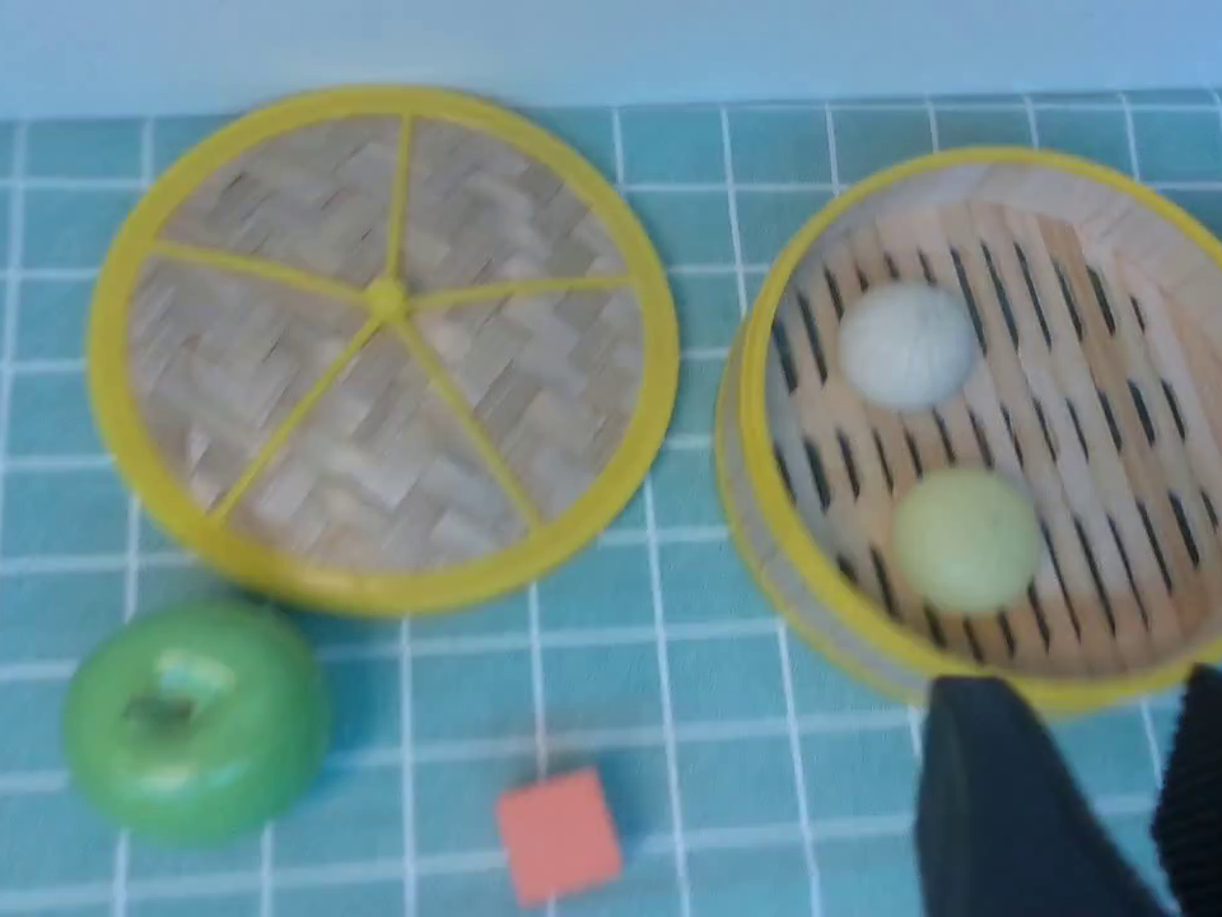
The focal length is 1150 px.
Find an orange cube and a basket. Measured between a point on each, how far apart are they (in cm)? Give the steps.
Orange cube: at (559, 836), depth ≈ 38.7 cm
Basket: at (1130, 405), depth ≈ 47.0 cm
Offset in the image plane ≈ 27.1 cm
Depth offset = 47.0 - 38.7 = 8.3 cm
Total distance = sqrt(offset in the image plane^2 + depth offset^2) = sqrt(27.1^2 + 8.3^2) = 28.3 cm
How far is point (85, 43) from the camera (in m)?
0.436
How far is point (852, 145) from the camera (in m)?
0.523
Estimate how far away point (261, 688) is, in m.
0.358
